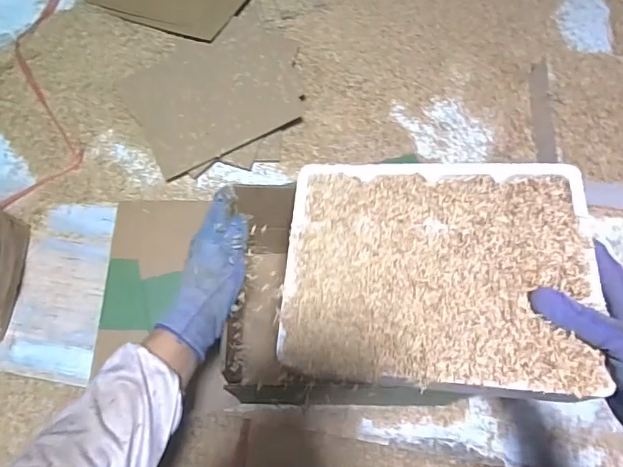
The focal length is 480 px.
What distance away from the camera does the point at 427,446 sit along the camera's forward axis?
61.9cm

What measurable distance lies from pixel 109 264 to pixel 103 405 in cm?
34.6

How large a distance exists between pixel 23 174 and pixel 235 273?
1.574ft

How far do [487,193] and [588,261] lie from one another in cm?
9.0

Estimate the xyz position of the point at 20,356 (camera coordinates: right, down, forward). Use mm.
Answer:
(-380, 159, 623)

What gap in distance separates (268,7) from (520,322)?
66.7 centimetres

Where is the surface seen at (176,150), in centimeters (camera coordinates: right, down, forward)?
(-20.7, -12.8, 71.2)

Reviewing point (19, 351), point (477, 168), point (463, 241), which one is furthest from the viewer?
point (19, 351)

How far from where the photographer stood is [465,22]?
83.8 cm

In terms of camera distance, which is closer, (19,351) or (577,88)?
(19,351)

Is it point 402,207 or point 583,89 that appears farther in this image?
point 583,89

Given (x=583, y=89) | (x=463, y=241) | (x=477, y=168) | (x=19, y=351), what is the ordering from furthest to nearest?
1. (x=583, y=89)
2. (x=19, y=351)
3. (x=477, y=168)
4. (x=463, y=241)

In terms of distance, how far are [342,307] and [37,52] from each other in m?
0.689

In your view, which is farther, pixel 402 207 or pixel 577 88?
pixel 577 88

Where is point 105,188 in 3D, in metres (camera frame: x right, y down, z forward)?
(-0.311, -0.069, 0.702)

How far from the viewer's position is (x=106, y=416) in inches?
13.97

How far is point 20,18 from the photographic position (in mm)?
795

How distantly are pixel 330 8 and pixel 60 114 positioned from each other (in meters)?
0.478

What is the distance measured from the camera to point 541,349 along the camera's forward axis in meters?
0.349

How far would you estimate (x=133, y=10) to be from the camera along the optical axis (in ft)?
2.579

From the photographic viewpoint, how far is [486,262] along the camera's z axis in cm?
37.8

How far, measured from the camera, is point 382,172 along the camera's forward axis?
440 millimetres

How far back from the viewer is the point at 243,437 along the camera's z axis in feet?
2.161
